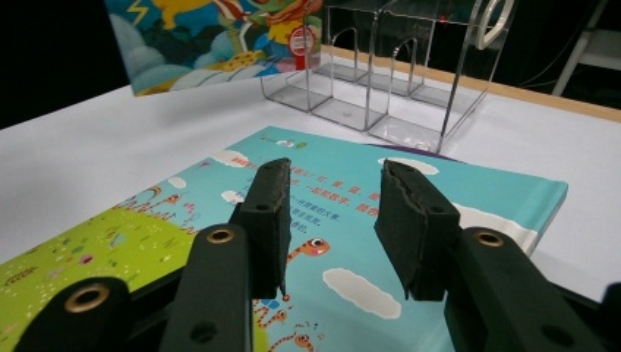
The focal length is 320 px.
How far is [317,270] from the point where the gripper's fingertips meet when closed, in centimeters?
5.5

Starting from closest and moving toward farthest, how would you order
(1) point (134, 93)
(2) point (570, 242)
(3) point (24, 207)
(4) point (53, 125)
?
(2) point (570, 242)
(3) point (24, 207)
(1) point (134, 93)
(4) point (53, 125)

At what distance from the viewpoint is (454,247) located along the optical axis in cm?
7.5

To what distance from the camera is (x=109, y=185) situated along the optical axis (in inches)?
12.04

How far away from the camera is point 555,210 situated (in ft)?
0.50

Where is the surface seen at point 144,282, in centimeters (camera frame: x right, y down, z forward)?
(-9.3, 6.0, 17.9)

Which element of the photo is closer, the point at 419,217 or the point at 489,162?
the point at 419,217

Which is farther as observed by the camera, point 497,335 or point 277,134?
point 277,134

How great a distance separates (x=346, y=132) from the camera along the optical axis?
13.91 inches

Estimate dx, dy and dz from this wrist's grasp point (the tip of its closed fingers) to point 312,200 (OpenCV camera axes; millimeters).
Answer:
(-7, 7, 93)

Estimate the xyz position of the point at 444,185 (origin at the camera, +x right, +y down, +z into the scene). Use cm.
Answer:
(7.8, 0.5, 18.4)

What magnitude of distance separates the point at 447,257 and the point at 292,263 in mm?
98

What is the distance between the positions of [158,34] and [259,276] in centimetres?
32.6

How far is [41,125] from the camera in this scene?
0.40 metres

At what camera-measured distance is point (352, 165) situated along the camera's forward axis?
0.23m

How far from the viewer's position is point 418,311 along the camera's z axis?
117 millimetres

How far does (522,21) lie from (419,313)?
1694 millimetres

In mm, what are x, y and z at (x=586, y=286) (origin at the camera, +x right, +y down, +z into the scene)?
(177, 70, 202)

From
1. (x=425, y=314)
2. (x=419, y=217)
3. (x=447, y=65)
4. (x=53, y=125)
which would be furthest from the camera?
(x=447, y=65)

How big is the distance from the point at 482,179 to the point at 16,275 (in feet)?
1.00

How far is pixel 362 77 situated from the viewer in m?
0.45

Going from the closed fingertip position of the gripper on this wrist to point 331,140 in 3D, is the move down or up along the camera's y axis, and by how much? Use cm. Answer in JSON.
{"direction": "up", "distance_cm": 4.0}

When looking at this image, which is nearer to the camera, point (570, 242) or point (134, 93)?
point (570, 242)

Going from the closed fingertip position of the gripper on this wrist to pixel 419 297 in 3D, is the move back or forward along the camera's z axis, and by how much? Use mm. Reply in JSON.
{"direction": "back", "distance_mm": 32}

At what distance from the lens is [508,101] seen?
1.255 ft

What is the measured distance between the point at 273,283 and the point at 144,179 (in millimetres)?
277

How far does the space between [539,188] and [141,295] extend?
18.1 centimetres
